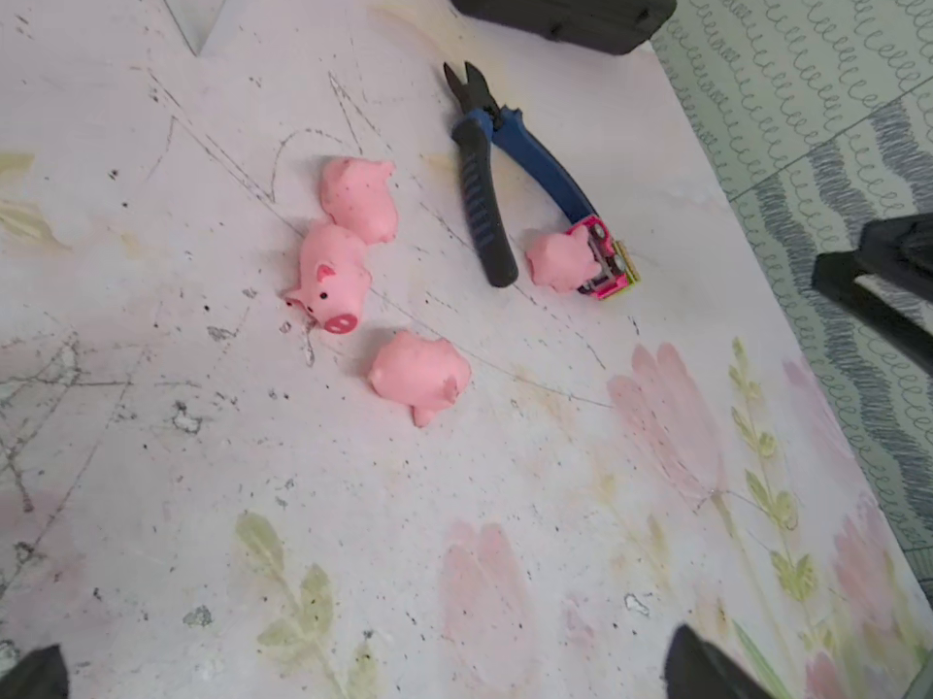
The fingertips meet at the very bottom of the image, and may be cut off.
What's the depth to the pliers?
Options: 8.9 inches | 16.0 inches
Answer: 16.0 inches
Would you say the pliers is left or right of the gripper?
Options: left | right
Answer: right
